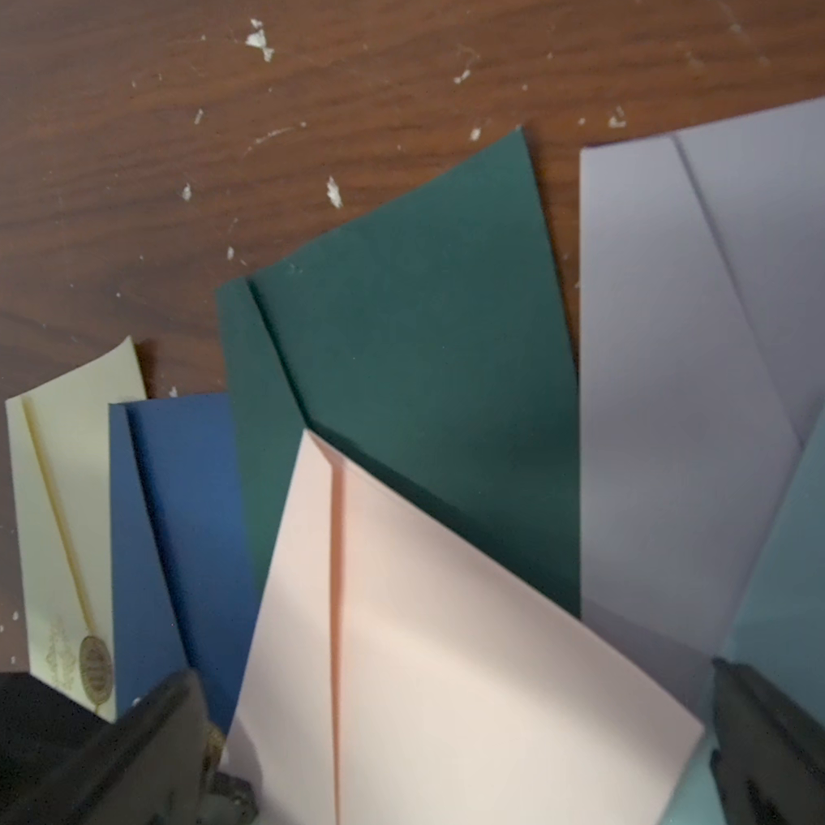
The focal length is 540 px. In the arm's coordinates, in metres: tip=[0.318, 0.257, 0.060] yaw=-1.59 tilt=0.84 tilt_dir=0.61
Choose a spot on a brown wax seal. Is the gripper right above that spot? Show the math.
Brown wax seal: at (94, 654)
Where the gripper would land: (524, 651)
Error right in the picture ≈ -0.193 m
Error up in the picture ≈ -0.030 m
Picture right, in the arm's axes = (cos(yaw), sin(yaw)) = (cos(-1.59), sin(-1.59)) = (-0.019, -1.000)
Picture up, in the arm's axes = (-sin(yaw), cos(yaw)) = (1.000, -0.019)
Move = error right * picture right + error up * picture up = -0.193 * (-0.019, -1.000) + (-0.030) * (1.000, -0.019) = (-0.026, 0.194) m
New position = tip + move = (0.318, 0.257) + (-0.026, 0.194) = (0.292, 0.451) m
Distance to move = sqrt((-0.026)^2 + 0.194^2) = 0.196 m
Lined up (within 0.02 m)? 0.196 >= 0.02, so no
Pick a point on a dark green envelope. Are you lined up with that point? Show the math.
Dark green envelope: at (397, 339)
Where the gripper would land: (524, 651)
Error right in the picture ≈ -0.035 m
Error up in the picture ≈ 0.072 m
Picture right, in the arm's axes = (cos(yaw), sin(yaw)) = (cos(-1.59), sin(-1.59)) = (-0.019, -1.000)
Picture up, in the arm's axes = (-sin(yaw), cos(yaw)) = (1.000, -0.019)
Move = error right * picture right + error up * picture up = -0.035 * (-0.019, -1.000) + 0.072 * (1.000, -0.019) = (0.073, 0.034) m
New position = tip + move = (0.318, 0.257) + (0.073, 0.034) = (0.391, 0.291) m
Distance to move = sqrt(0.073^2 + 0.034^2) = 0.081 m
Lined up (within 0.02 m)? 0.081 >= 0.02, so no
